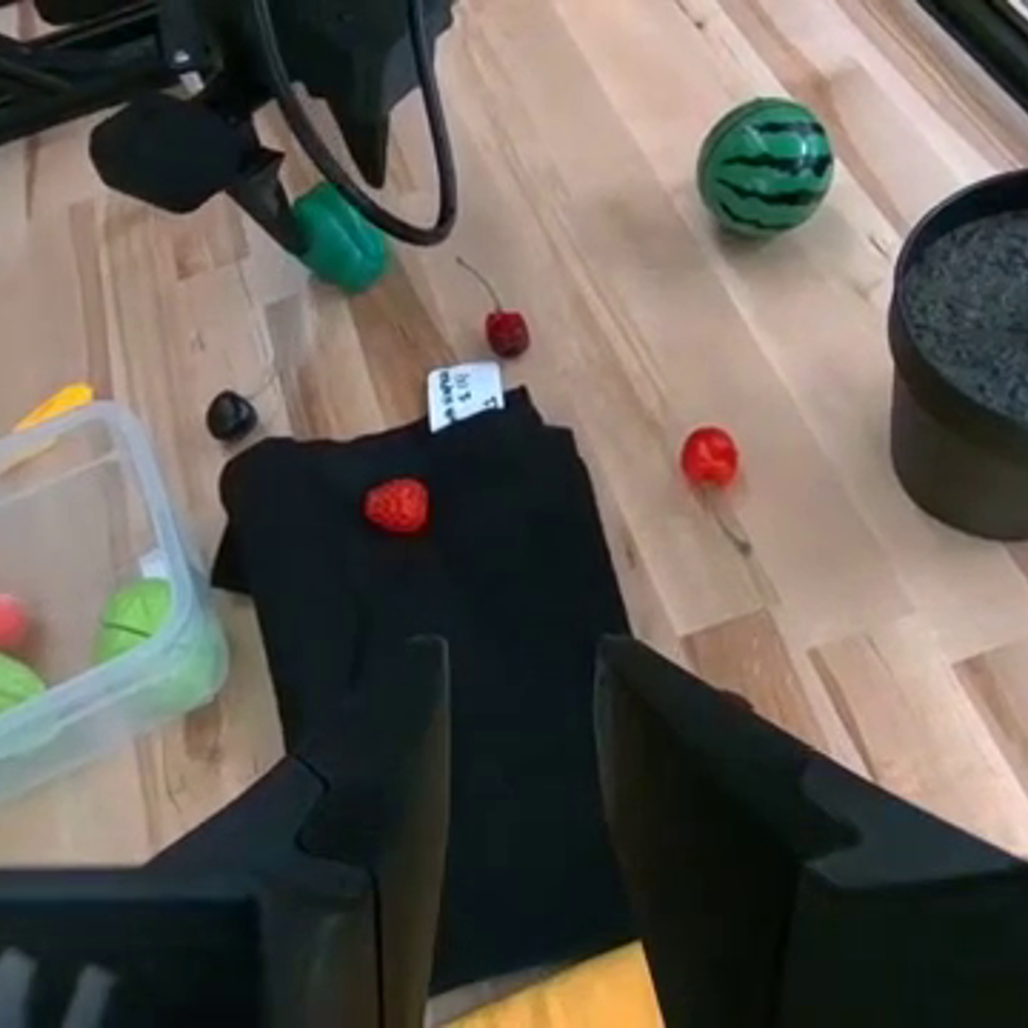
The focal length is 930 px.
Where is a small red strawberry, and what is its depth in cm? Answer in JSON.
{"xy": [398, 506], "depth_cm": 39.8}
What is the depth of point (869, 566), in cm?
37.2
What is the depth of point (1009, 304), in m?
0.32
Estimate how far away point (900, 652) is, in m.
0.35
